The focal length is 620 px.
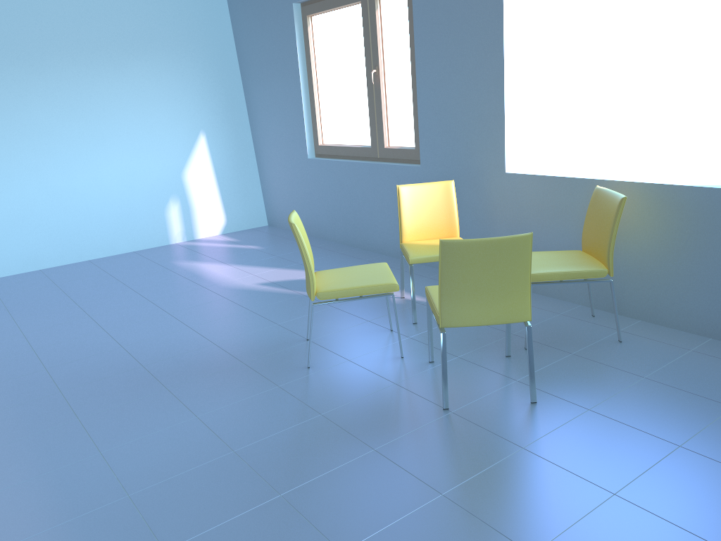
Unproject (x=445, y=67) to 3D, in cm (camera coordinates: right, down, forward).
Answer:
(53, -128, 392)

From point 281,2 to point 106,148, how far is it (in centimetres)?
197

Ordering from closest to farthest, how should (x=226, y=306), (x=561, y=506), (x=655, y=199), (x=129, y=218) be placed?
(x=561, y=506), (x=655, y=199), (x=226, y=306), (x=129, y=218)

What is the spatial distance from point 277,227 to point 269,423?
3.90 metres

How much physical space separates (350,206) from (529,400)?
9.51ft

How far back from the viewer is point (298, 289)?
13.7ft

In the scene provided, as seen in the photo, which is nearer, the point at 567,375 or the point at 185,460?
the point at 185,460

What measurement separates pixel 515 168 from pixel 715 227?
1.23m

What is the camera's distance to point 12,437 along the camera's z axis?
2.55m

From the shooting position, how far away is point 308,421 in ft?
8.16

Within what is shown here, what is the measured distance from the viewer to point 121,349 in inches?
134

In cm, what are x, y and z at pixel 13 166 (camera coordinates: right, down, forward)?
(-281, -84, 505)

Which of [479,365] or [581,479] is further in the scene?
[479,365]

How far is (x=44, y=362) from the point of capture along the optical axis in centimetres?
330

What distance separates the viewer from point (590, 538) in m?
1.74

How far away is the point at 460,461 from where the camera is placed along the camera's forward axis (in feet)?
7.04

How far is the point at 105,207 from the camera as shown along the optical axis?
5490 mm

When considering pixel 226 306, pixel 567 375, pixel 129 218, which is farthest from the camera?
pixel 129 218

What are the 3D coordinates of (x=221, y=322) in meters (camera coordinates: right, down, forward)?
(-0.82, 0.31, 3.69)

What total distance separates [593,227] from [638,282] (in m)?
0.40

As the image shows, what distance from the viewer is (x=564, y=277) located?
2.89 metres

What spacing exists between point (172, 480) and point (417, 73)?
301 centimetres

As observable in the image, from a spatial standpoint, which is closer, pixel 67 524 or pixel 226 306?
pixel 67 524
